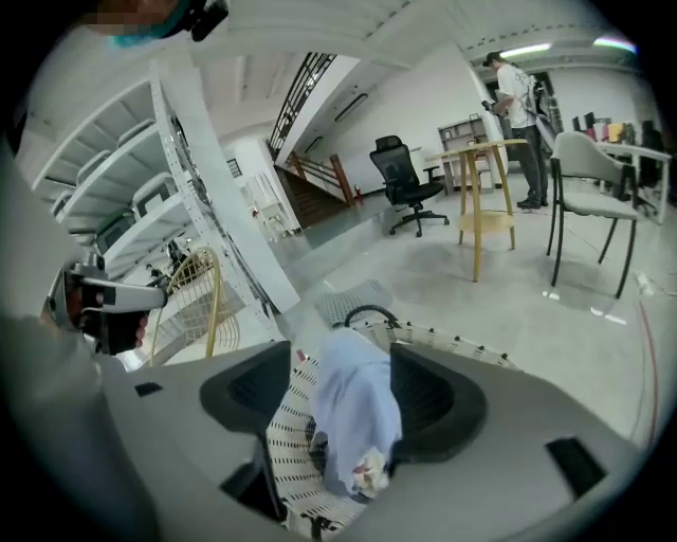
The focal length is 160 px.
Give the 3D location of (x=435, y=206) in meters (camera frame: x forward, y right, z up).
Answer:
(2.217, 1.492, 0.982)

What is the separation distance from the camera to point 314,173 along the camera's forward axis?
4.478 m

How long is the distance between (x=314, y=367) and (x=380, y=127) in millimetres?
4553

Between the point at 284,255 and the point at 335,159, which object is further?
the point at 335,159

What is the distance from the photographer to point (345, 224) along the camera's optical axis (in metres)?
2.003

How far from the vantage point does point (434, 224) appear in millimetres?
1666

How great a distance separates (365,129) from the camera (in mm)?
3281

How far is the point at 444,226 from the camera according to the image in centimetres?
154.3

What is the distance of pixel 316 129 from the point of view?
3.940 m

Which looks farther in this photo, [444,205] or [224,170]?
[444,205]

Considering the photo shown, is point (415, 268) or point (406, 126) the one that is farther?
point (406, 126)

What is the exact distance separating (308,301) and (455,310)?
1078 millimetres

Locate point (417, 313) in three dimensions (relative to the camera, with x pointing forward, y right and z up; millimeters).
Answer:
(798, 413, -241)

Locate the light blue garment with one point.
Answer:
(354, 408)

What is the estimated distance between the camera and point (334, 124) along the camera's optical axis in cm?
377.0

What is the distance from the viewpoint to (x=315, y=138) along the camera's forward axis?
14.033 ft

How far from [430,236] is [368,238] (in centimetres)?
68.2

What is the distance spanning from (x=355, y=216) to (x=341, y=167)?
6.411 ft
